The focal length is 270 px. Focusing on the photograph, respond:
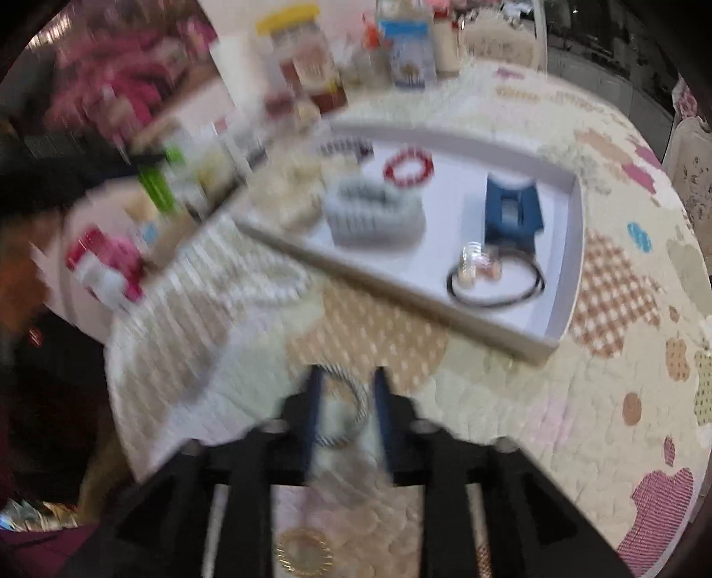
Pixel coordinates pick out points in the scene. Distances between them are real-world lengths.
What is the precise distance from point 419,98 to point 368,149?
0.785 feet

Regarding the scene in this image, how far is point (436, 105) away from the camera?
36.6cm

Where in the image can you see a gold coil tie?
(305, 554)

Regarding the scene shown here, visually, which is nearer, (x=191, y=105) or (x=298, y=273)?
(x=298, y=273)

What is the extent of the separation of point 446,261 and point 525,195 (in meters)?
0.10

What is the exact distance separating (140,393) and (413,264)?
304 mm

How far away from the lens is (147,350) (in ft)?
0.82

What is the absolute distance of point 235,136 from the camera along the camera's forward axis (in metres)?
0.31

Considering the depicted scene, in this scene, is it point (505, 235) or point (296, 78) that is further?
point (296, 78)

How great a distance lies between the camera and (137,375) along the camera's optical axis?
0.774 ft

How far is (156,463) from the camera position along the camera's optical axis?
0.18m

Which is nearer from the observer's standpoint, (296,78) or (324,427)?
(324,427)

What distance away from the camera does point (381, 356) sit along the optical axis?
0.18 m

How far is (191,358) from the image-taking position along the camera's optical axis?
8.98 inches

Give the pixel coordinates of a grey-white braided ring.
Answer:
(345,411)

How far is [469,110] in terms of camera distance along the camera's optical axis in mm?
336

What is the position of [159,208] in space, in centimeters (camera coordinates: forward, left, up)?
(16.5, 14.1, 7.4)

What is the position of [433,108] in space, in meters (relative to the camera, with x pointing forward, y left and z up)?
(0.359, -0.154, 0.335)

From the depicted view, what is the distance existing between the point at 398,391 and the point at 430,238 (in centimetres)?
12.9
